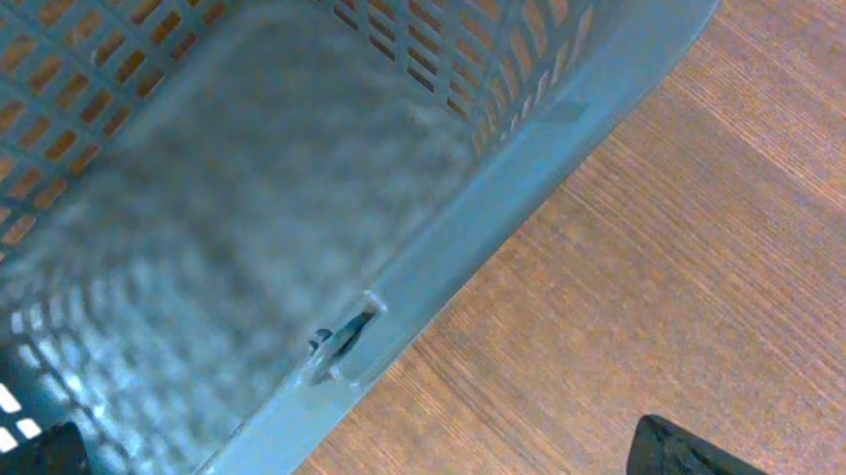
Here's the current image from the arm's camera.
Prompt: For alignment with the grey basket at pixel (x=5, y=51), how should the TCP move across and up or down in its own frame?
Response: 19.2 centimeters to the left, 4.2 centimeters up.

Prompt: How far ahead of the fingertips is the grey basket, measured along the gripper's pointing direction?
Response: About 24.0 centimeters.

